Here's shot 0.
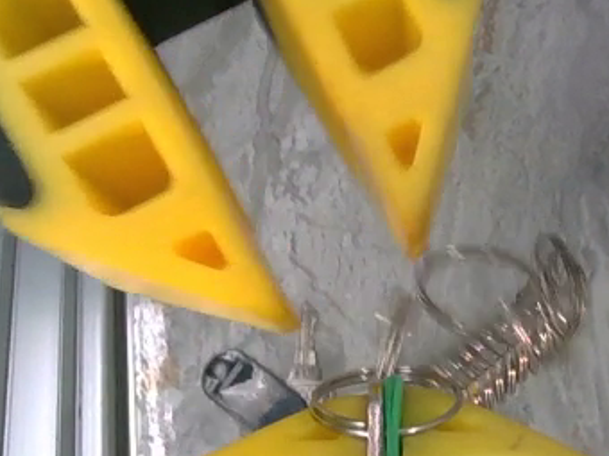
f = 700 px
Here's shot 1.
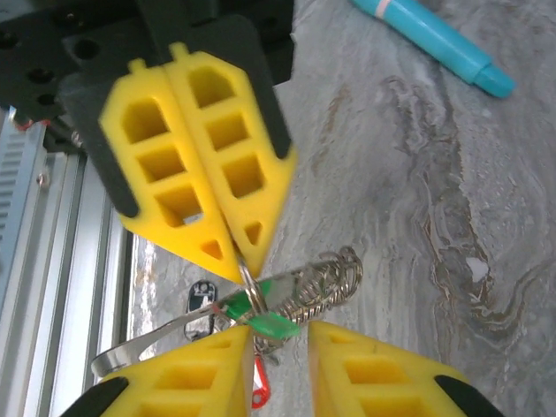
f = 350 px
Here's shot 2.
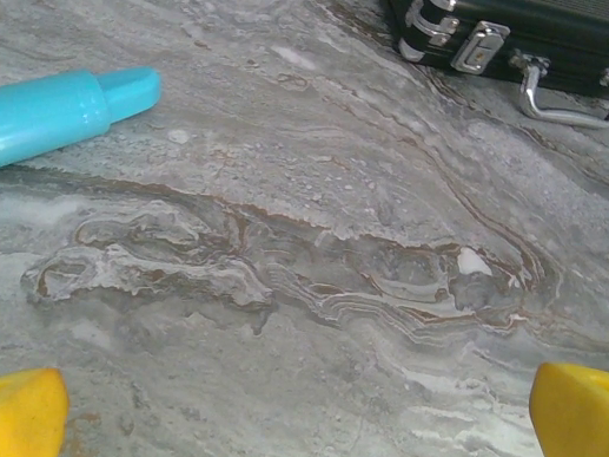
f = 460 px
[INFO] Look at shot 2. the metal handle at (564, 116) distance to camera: 37.1 cm.
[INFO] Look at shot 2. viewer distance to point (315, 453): 18.6 cm.
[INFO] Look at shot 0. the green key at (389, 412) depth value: 8.4 cm.
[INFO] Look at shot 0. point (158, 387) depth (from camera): 29.9 cm.
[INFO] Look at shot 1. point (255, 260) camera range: 9.8 cm.
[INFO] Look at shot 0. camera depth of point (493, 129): 32.8 cm.
